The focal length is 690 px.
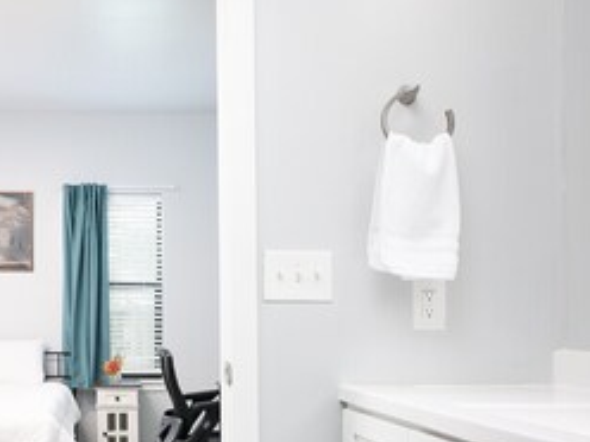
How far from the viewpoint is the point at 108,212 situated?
208 inches

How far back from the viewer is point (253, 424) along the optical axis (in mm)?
1625

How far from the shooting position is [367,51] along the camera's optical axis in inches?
73.2

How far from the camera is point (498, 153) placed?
6.32 feet

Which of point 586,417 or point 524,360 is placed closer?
point 586,417

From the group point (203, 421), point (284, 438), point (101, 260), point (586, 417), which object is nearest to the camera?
point (586, 417)

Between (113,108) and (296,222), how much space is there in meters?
3.89

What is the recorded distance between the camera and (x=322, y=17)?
6.02 feet

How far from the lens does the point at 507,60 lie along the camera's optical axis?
6.46 feet

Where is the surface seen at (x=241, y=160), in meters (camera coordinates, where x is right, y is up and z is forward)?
(-0.14, 0.14, 1.71)

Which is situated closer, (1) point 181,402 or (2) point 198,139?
(1) point 181,402

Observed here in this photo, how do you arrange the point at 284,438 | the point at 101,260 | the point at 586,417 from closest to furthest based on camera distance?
the point at 586,417, the point at 284,438, the point at 101,260

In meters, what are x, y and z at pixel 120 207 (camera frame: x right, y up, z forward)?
(-1.38, 0.11, 5.36)

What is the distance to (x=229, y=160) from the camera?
1.72 m

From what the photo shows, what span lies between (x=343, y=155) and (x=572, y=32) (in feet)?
2.04

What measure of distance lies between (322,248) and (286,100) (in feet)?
1.20

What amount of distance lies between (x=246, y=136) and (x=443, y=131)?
19.0 inches

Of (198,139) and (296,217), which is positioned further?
(198,139)

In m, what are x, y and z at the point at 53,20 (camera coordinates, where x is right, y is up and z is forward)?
(-1.31, 1.09, 3.73)

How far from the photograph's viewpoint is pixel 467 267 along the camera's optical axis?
6.13ft

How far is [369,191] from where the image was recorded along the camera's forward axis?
5.96 feet

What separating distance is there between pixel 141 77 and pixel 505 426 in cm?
402

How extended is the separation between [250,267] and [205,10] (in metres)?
2.50
